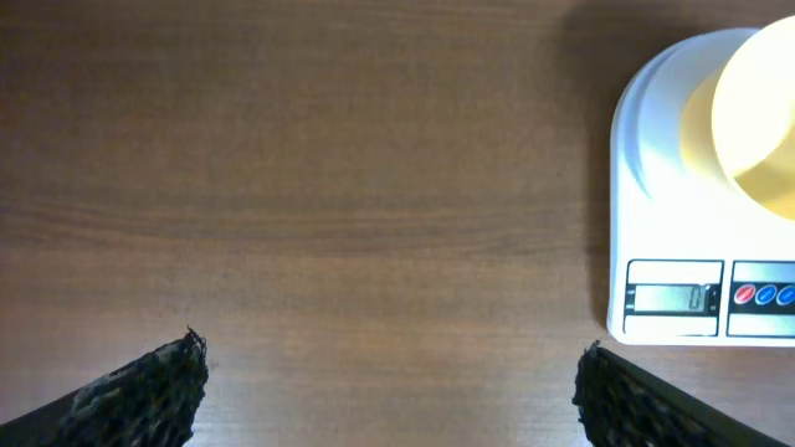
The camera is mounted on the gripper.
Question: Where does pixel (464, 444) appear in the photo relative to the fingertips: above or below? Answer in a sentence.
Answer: Pixel (464, 444) appears below the fingertips in the photo.

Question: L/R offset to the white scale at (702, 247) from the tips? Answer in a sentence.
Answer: Laterally, the white scale at (702, 247) lies away from the gripper tips by 8.4 inches right.

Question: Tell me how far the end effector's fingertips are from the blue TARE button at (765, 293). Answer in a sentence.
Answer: The separation between the fingertips and the blue TARE button at (765, 293) measures 12.7 inches.

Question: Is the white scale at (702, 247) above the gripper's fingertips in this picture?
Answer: Yes.

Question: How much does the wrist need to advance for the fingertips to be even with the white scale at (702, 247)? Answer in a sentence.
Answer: The approach depth from the fingertips to the white scale at (702, 247) is about 6.9 inches.

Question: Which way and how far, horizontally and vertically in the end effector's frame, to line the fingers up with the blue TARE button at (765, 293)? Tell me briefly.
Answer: Move the gripper 10.3 inches right and 3.8 inches down.

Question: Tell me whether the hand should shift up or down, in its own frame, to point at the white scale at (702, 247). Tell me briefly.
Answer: You'd move down.

